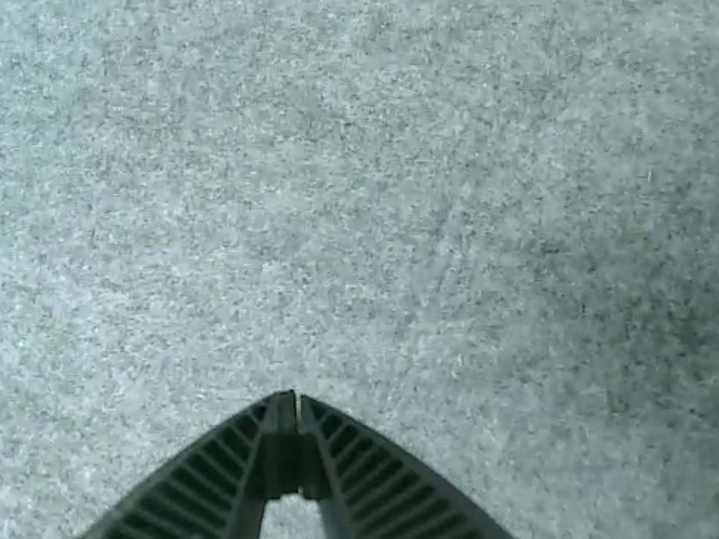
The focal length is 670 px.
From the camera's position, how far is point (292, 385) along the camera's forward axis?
0.888 ft

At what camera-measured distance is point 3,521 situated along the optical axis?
0.28 metres

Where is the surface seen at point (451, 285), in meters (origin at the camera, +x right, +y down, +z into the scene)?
(0.037, 0.006, 0.268)

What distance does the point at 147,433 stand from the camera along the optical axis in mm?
275

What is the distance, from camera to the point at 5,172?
0.30 m

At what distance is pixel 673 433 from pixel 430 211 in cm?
12.4

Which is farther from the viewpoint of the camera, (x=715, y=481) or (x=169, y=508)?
(x=715, y=481)

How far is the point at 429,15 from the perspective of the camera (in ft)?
0.93

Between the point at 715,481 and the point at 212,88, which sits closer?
the point at 715,481

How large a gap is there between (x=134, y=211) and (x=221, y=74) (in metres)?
0.07

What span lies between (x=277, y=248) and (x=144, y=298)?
6.2cm

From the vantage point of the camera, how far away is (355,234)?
275 millimetres

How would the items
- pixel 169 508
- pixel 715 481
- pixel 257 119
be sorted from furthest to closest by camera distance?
pixel 257 119
pixel 715 481
pixel 169 508

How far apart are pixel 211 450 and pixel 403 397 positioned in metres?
0.16

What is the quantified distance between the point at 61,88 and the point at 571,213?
8.87 inches

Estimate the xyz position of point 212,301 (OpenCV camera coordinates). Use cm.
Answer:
(-6.2, 1.3, 27.9)

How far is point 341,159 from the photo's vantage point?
279 millimetres

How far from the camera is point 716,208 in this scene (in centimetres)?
26.1

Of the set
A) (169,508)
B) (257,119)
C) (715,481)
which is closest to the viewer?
(169,508)

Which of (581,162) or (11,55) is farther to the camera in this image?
(11,55)

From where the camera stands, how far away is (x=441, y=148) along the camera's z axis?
0.28 m

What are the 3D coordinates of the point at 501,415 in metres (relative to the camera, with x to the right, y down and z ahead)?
(0.055, 0.057, 0.259)

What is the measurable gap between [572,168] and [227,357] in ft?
0.52
